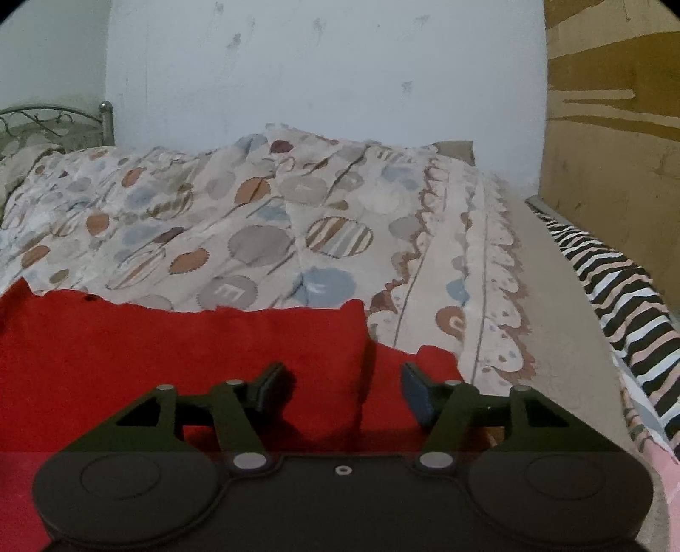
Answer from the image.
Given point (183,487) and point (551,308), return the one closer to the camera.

point (183,487)

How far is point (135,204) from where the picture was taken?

46.7 centimetres

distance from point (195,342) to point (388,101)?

129.5 centimetres

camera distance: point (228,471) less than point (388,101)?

yes

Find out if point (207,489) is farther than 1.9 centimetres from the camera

yes

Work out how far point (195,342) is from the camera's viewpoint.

17.1 centimetres

